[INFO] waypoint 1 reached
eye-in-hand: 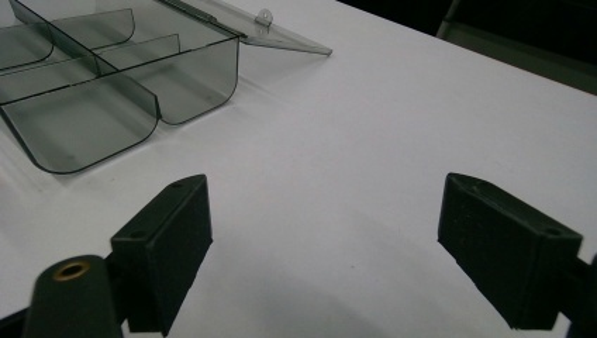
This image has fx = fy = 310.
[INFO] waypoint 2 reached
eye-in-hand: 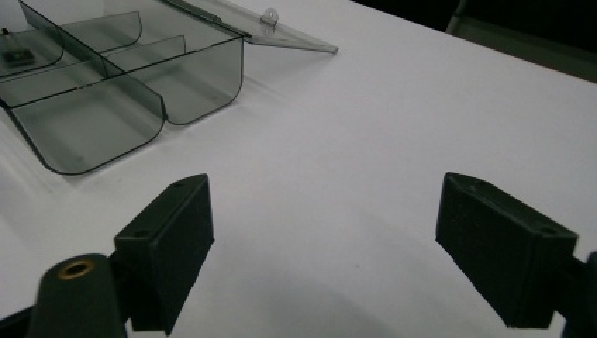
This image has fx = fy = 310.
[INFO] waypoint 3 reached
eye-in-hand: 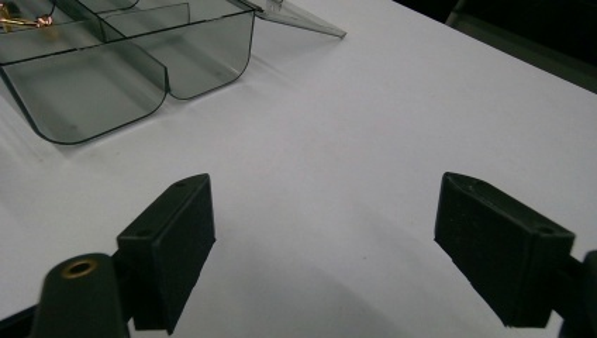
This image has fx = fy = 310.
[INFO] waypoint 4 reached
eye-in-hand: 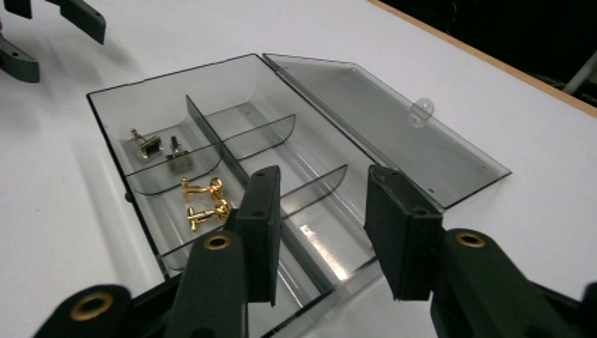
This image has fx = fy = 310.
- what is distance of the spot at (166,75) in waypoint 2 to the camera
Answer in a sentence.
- The estimated depth of the spot at (166,75) in waypoint 2 from the camera is 15.8 centimeters.
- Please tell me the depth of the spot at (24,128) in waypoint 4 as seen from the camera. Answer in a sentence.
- The spot at (24,128) in waypoint 4 is at a depth of 22.5 centimeters.
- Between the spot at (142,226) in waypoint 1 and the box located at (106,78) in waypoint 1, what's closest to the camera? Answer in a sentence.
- In the depth comparison of the spot at (142,226) in waypoint 1 and the box located at (106,78) in waypoint 1, the closer one is the spot at (142,226) in waypoint 1.
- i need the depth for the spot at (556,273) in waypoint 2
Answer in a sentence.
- The z-distance from the camera to the spot at (556,273) in waypoint 2 is 6.3 centimeters.
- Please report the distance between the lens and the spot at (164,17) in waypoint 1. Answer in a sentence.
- Seen from the camera, the spot at (164,17) in waypoint 1 lies at a depth of 22.0 centimeters.
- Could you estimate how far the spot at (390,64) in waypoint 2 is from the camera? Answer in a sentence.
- The scene depth at the spot at (390,64) in waypoint 2 is 28.9 centimeters.
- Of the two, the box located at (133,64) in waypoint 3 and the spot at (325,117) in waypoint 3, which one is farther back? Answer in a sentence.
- As for the box located at (133,64) in waypoint 3 and the spot at (325,117) in waypoint 3, the farther away is the spot at (325,117) in waypoint 3.
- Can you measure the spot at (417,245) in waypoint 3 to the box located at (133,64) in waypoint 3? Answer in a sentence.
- The 3D distance between the spot at (417,245) in waypoint 3 and the box located at (133,64) in waypoint 3 comes to 15.4 centimeters.
